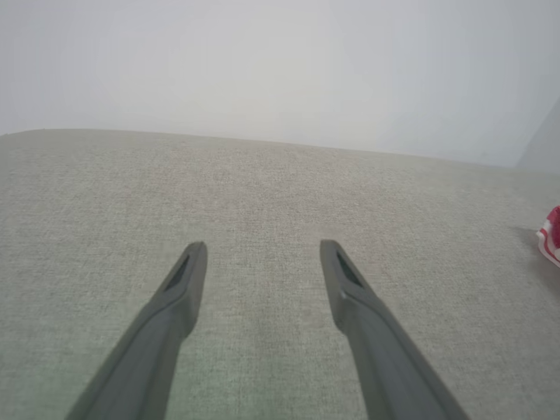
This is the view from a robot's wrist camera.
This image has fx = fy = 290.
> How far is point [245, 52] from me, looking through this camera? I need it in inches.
19.0in.
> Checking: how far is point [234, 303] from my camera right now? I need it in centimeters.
17.8cm.
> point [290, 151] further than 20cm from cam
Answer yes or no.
Yes.
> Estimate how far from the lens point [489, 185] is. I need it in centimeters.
35.4cm.
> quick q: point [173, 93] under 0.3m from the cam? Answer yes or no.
No.
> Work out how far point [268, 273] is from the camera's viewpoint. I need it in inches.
7.8in.
